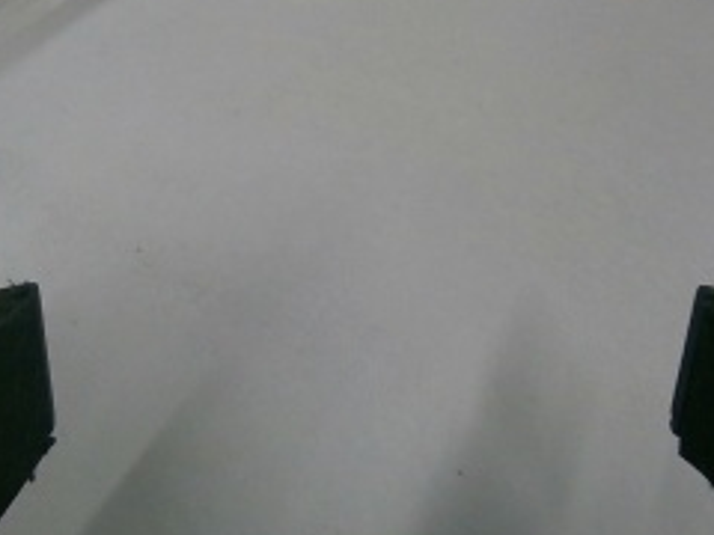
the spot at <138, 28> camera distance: 18.5 centimetres
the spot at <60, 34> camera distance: 17.8 centimetres
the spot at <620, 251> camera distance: 16.5 centimetres
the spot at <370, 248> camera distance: 15.2 centimetres
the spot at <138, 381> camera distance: 12.2 centimetres
